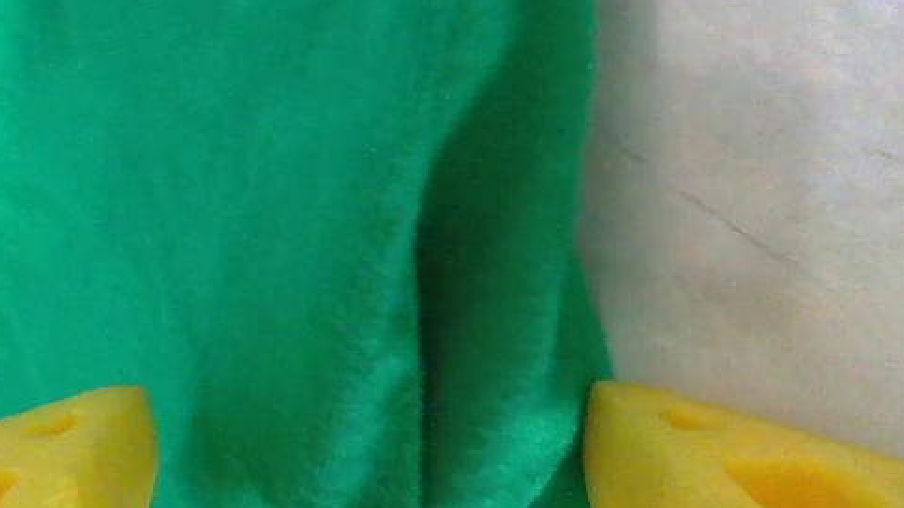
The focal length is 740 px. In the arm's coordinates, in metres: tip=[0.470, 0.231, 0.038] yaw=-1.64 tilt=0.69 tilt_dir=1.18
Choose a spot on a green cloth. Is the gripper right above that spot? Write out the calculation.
Green cloth: pixel (178, 70)
Spot straight below the gripper: (397, 397)
Gap right in the image ≈ -0.050 m
Gap up in the image ≈ 0.039 m
Image right, in the arm's axes = (cos(yaw), sin(yaw)) = (cos(-1.64), sin(-1.64)) = (-0.069, -0.998)
Image up, in the arm's axes = (-sin(yaw), cos(yaw)) = (0.998, -0.069)
Move = gap right × image right + gap up × image up = -0.050 × (-0.069, -0.998) + 0.039 × (0.998, -0.069) = (0.042, 0.047) m
Target = tip + move = (0.470, 0.231) + (0.042, 0.047) = (0.512, 0.278) m
Distance to move = √(0.042² + 0.047²) = 0.063 m
Lined up (within 0.02 m)? 0.063 ≥ 0.02, so no
